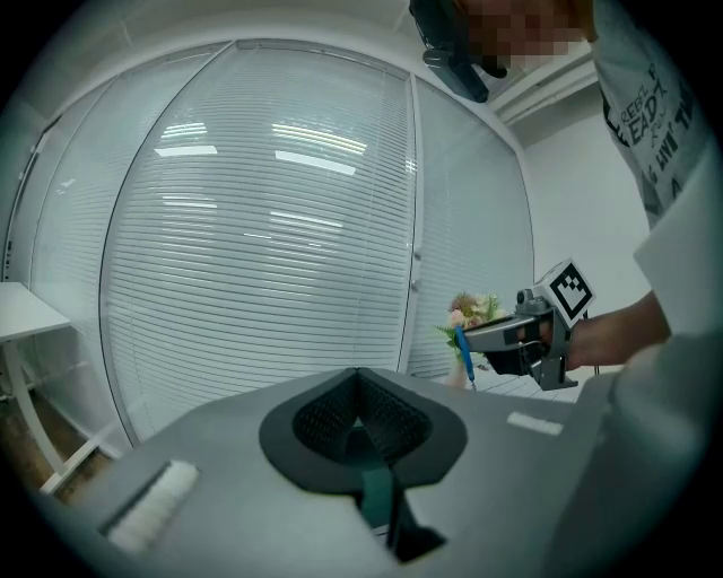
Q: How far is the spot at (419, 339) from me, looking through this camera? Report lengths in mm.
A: Around 579 millimeters.
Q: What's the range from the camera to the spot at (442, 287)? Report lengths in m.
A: It's 0.609 meters away.
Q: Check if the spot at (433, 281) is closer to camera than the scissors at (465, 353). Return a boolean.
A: False
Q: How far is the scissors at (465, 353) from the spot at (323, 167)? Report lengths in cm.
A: My estimate is 60.0 centimeters.
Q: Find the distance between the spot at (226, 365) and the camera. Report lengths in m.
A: I'd say 0.386 meters.
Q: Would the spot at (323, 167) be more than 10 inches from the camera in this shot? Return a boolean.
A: True
